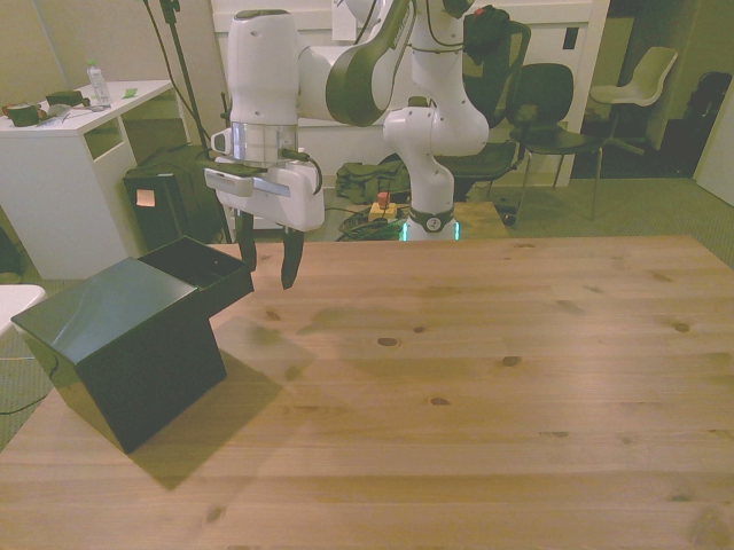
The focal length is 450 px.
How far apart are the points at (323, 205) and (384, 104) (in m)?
0.156
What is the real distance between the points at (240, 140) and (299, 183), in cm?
9.6
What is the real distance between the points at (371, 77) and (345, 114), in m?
0.054
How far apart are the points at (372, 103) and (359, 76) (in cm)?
3.6
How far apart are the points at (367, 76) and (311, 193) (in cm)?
15.9
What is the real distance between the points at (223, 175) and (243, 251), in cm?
11.3
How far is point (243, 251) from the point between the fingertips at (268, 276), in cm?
5.5
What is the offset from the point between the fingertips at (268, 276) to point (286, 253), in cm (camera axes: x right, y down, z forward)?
3.6, -3.1, -5.9
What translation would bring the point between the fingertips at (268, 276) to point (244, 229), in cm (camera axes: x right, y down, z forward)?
-3.4, -6.9, -0.9
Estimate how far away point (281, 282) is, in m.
0.630
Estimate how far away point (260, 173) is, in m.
0.577
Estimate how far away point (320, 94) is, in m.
0.575
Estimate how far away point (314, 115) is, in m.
0.612
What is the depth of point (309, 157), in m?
0.543
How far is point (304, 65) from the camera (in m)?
0.578
